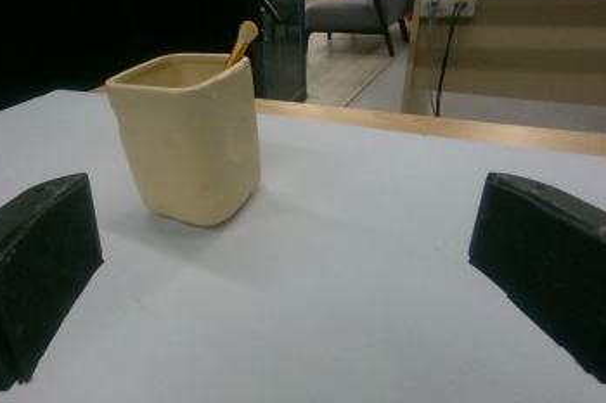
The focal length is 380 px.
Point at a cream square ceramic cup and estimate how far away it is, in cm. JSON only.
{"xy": [182, 104], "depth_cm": 23.0}
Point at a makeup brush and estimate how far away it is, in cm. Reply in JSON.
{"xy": [248, 28], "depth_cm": 26.7}
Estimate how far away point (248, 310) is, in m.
0.224
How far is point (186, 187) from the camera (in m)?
0.267
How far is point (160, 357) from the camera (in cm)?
20.4
